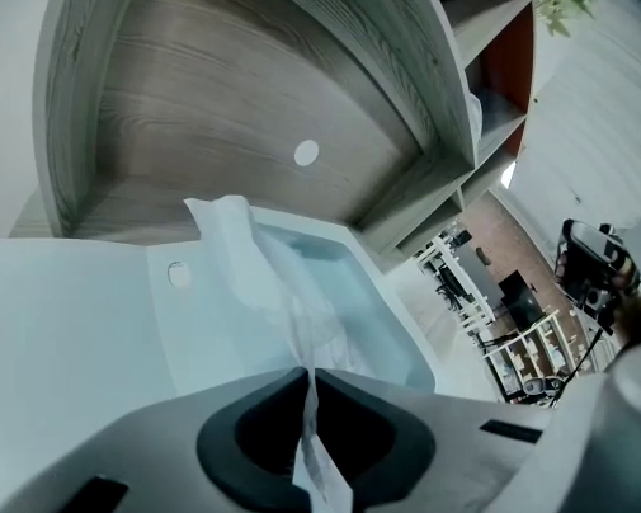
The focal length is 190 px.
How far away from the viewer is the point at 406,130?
37.6 centimetres

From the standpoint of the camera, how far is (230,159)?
0.26 m

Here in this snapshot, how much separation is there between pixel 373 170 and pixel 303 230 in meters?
0.31

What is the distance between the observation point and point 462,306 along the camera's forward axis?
11.040ft

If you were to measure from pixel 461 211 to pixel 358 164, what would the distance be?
1.494ft

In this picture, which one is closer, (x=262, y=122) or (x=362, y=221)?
(x=262, y=122)

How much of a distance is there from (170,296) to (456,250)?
2.81m

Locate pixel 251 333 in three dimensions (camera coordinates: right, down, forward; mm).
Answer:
(-65, 73, 167)

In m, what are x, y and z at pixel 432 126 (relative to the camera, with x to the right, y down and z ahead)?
(0.260, -0.308, 0.376)

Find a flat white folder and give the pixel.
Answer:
(43,330)

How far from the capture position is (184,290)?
0.498ft

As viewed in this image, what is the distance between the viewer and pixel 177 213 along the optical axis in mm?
207

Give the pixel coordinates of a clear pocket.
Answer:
[348, 286]

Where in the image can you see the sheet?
(284, 313)

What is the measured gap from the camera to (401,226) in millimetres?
511

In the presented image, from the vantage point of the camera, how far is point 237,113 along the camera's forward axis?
21.7cm

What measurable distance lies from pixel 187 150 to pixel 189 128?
0.03 meters

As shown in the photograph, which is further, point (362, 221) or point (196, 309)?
point (362, 221)

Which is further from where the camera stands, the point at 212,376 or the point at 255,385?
the point at 212,376

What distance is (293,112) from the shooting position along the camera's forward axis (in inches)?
10.00
